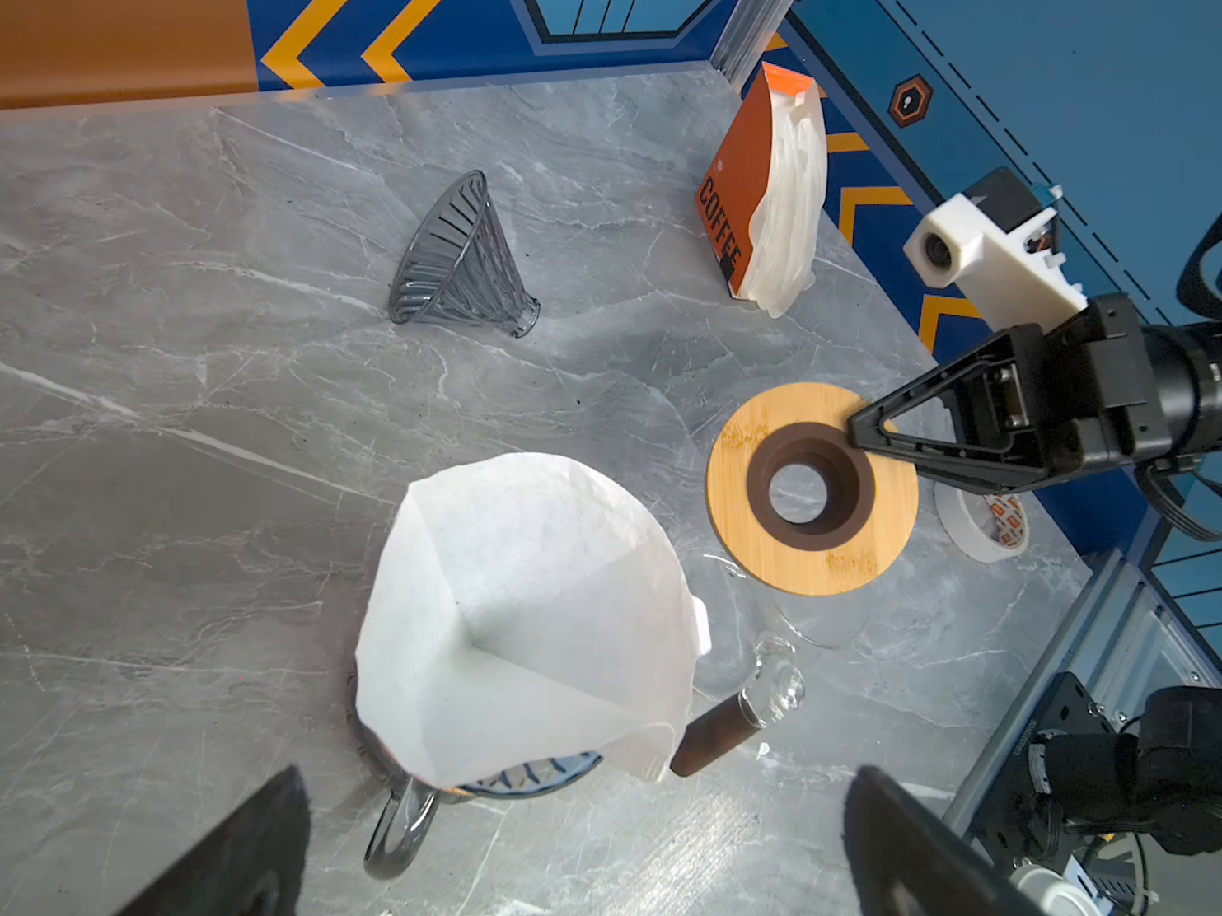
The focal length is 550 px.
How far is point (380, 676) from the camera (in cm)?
16.0
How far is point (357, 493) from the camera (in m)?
0.347
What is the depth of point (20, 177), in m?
0.343
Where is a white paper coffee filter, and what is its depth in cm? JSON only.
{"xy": [531, 633], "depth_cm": 23.0}
